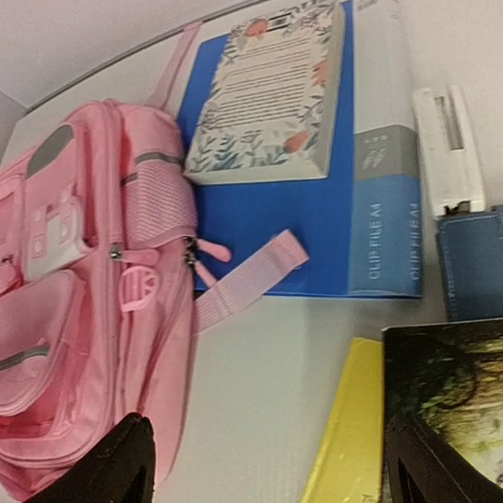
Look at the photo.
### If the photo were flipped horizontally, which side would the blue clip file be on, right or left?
Left

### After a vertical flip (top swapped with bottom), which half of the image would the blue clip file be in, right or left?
Right

